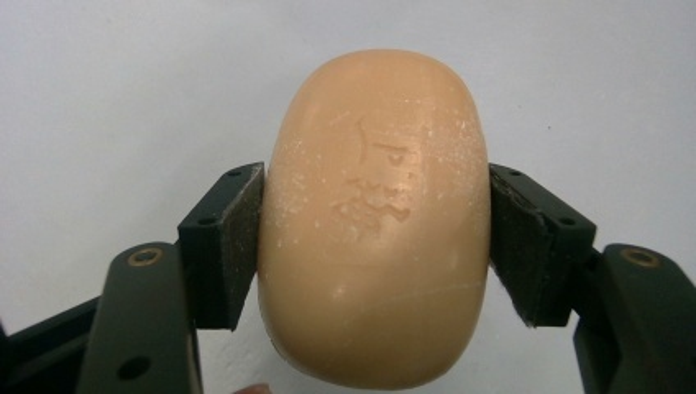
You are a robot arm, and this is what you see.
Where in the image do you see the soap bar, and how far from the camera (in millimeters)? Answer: (x=376, y=217), 74 mm
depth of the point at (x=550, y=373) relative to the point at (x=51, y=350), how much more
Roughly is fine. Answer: That's about 97 mm.
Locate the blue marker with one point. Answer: I don't see a blue marker.
